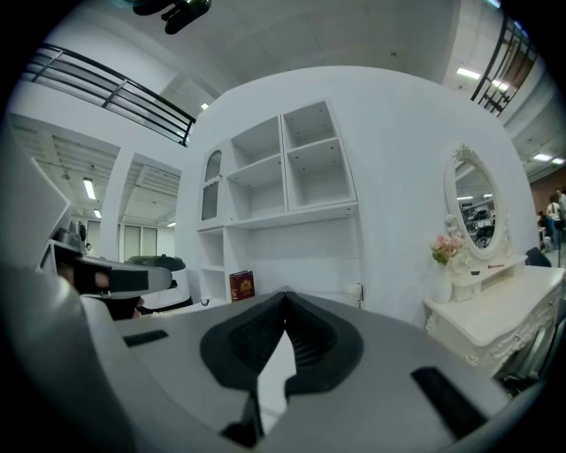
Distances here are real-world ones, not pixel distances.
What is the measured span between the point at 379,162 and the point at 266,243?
90.2 cm

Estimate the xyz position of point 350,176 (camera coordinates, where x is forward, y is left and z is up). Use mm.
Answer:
(497, -264, 201)

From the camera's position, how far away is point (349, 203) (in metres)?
0.491

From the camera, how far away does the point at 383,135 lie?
65.7cm

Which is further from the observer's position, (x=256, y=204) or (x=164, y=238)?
(x=164, y=238)

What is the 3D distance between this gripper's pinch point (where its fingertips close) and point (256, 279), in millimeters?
909

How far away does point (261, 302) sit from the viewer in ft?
0.294

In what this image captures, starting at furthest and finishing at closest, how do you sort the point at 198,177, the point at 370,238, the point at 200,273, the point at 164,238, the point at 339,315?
1. the point at 164,238
2. the point at 198,177
3. the point at 200,273
4. the point at 370,238
5. the point at 339,315

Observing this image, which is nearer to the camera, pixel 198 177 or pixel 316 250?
pixel 316 250

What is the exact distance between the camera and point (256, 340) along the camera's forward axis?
67 mm

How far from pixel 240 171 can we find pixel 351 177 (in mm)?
632

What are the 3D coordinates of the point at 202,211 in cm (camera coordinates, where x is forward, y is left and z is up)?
(86.9, 59.8, 9.9)

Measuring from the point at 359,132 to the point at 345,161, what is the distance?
0.476 m

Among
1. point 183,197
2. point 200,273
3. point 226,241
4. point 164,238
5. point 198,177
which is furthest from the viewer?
point 164,238

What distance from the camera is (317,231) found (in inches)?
30.72

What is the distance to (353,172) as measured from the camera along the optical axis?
500 millimetres

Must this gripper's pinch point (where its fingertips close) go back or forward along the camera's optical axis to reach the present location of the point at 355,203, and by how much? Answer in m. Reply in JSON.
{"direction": "forward", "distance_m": 0.376}

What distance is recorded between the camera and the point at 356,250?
680mm

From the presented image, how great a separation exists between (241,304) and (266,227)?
832 millimetres

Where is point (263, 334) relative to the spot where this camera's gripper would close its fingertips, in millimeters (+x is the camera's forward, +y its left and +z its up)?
(-31, 8, -21)

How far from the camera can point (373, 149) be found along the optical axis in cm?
68.3

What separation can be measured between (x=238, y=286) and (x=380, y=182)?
3.371 feet

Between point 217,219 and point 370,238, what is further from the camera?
point 217,219

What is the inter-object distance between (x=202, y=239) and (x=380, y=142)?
138.7 centimetres

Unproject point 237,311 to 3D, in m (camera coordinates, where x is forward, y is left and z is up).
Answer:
(0.072, 0.030, -0.054)

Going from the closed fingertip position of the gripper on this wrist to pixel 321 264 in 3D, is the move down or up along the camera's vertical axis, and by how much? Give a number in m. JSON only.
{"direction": "down", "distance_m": 0.172}

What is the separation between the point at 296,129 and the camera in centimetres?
81.1
